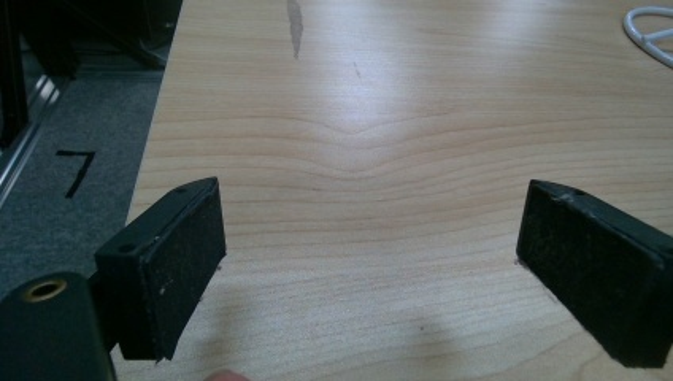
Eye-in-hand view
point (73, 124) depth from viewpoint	114.6 centimetres
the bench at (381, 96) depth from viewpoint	19.2 centimetres
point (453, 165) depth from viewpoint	16.5 centimetres
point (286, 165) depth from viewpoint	15.3 centimetres
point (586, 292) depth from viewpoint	7.5 centimetres
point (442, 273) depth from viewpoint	12.9 centimetres
